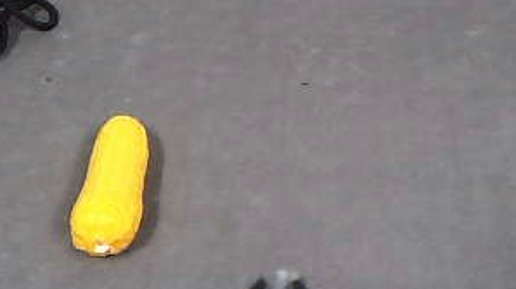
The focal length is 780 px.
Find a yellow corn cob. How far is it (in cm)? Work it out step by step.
Location: (109, 187)
Edges: (85, 177), (145, 198)
Size in pixels = √((145 − 85)² + (198 − 177)²) = 64 px
Real size ≈ 4.4 cm
Depth = focal length × real size ÷ size in pixels = 780 × 4.4 ÷ 64 = 53.6 cm
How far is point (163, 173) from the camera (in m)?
0.596
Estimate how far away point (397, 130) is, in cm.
63.9
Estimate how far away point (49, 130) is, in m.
0.625
